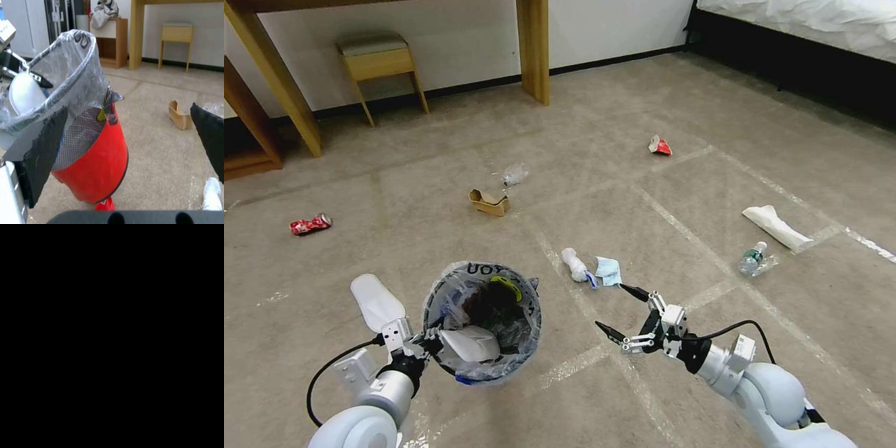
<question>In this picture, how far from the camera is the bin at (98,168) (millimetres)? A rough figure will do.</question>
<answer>About 323 mm.</answer>
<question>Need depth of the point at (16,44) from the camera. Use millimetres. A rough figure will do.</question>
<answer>About 2254 mm.</answer>
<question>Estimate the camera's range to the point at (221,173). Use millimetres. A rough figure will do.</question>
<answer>About 90 mm.</answer>
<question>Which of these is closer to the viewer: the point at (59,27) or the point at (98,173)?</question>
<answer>The point at (98,173).</answer>
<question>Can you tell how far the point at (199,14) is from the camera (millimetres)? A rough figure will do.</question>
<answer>About 1728 mm.</answer>
